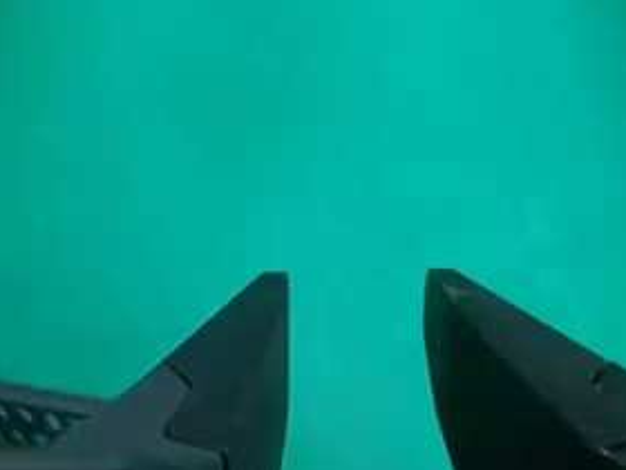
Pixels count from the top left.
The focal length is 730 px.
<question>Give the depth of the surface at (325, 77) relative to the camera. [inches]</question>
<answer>11.4 inches.</answer>
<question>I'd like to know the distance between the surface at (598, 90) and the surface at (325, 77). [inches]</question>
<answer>4.5 inches.</answer>
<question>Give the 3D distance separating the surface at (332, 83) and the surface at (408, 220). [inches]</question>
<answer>2.5 inches.</answer>
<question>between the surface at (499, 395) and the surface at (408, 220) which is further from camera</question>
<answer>The surface at (408, 220).</answer>
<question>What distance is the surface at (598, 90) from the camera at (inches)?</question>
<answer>11.8 inches.</answer>
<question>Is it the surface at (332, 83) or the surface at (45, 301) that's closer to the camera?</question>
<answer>The surface at (45, 301).</answer>
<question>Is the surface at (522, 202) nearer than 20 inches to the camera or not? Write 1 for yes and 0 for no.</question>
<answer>1</answer>
